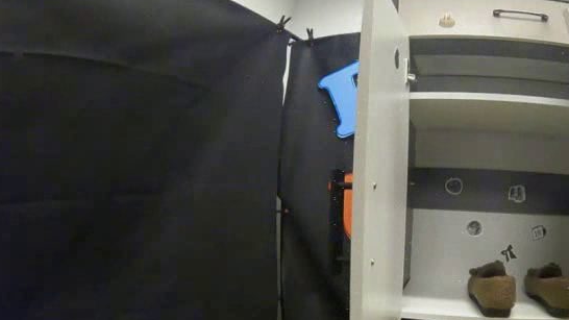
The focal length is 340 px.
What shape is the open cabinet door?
It is a tall, flat rectangle, seen at a steep angle.
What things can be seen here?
There is an open cabinet with shelves, a drawer with a handle, a pair of brown shoes, some small stickers, dark fabric with clips, and a blue and an orange object behind the door.
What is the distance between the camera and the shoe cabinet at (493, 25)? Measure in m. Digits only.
0.441
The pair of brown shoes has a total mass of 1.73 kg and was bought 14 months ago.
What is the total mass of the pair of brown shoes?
The pair of brown shoes has a total mass of 1.73 kg.
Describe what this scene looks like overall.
A pale cabinet stands open on the right, with its door swung out and a pair of brown fuzzy shoes at the bottom. Dark fabric covers the wall and the left side of the view, held up by clips at the top. A blue object and an orange object are partly hidden behind the open door.
